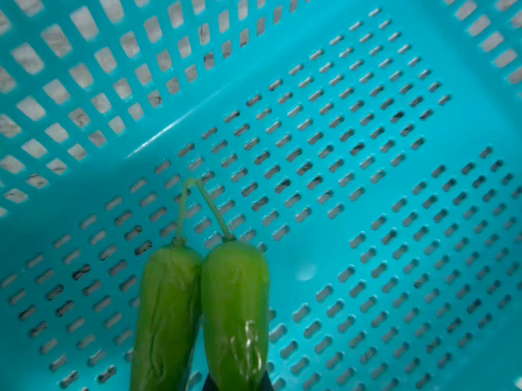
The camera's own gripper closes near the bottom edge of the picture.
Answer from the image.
* **fingertip-to-teal basket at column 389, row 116 lateral offset:** right by 8.9 cm
* **fingertip plane to the teal basket:** 10.0 cm
* **wrist frame vert delta from the tool axis to the teal basket:** up by 6.8 cm
